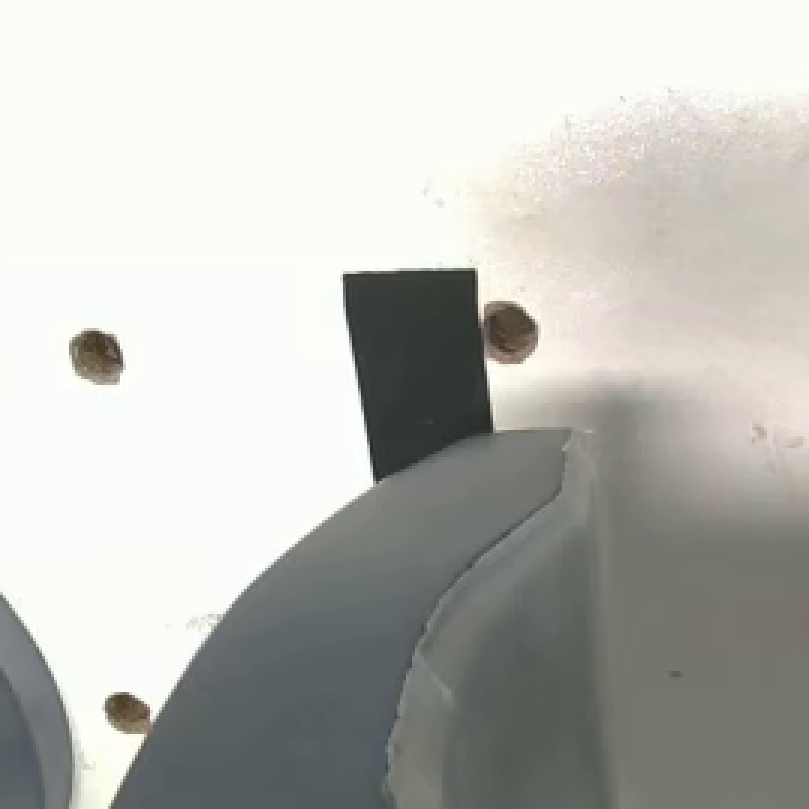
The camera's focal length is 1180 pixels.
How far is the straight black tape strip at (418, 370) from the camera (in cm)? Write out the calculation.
True size ≈ 2.0 cm
Endpoints: (357, 377), (486, 363)
Apparent size = √((486 - 357)² + (377 - 363)²) = 130 px
Distance = focal length · true size / apparent size = 1180 · 2.0 / 130 = 18.2 cm
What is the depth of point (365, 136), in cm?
16.3
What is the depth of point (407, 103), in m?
0.161
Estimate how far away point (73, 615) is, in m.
0.202
